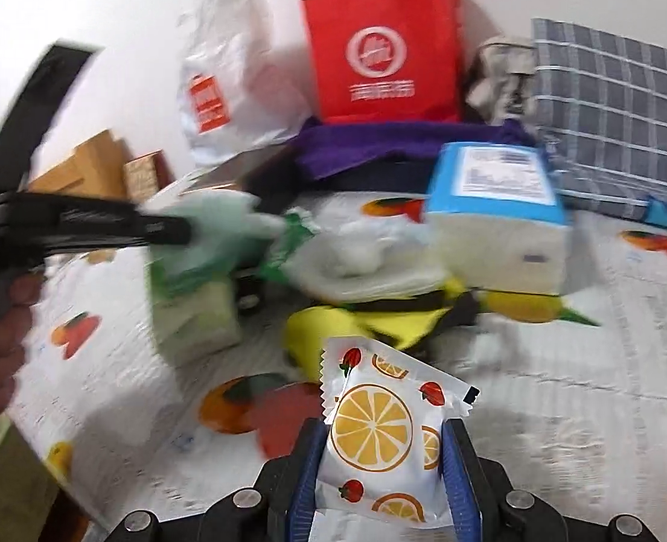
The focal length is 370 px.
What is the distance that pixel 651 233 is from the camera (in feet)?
0.84

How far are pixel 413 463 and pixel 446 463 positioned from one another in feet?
0.04

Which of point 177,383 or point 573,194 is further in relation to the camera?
point 573,194

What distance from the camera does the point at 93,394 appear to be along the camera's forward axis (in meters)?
0.22

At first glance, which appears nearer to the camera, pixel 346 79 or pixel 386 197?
pixel 386 197

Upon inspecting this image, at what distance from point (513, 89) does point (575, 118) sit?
0.12 metres

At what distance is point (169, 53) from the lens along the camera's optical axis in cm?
74.2

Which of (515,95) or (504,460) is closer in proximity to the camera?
(504,460)

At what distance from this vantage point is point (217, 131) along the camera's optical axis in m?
0.60

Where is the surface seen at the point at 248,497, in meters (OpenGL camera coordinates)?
(-0.020, -0.048, -0.070)

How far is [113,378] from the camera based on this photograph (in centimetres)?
22.5

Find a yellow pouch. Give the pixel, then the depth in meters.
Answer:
(377,321), 0.187 meters

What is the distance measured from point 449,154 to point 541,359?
19.2cm

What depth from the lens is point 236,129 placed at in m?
0.59

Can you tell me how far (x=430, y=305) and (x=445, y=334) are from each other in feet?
0.09

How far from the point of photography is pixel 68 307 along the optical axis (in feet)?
1.12

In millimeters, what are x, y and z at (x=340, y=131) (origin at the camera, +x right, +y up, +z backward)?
(5, 228, -580)

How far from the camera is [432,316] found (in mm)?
182

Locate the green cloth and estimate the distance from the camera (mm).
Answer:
[207, 243], 236 mm
